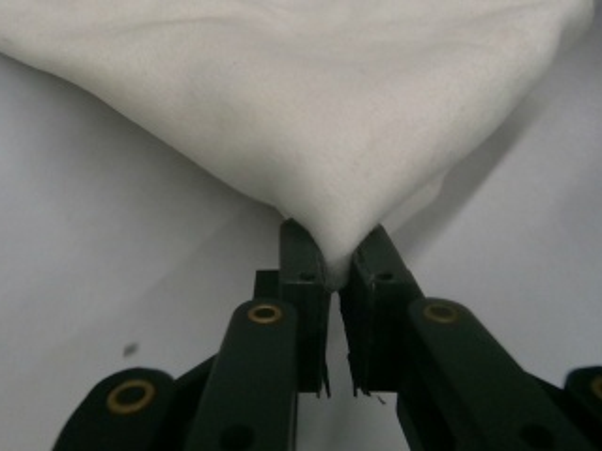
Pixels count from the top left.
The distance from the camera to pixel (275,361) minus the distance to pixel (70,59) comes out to -0.09 m.
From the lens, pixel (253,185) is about 0.12 m away.
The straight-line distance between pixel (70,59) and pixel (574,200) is 0.21 m.
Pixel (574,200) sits 0.17 m from the camera.
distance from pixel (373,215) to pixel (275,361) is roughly 0.05 m
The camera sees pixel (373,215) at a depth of 0.10 m.
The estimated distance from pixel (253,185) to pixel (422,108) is 0.05 m.
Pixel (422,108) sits 0.11 m from the camera.
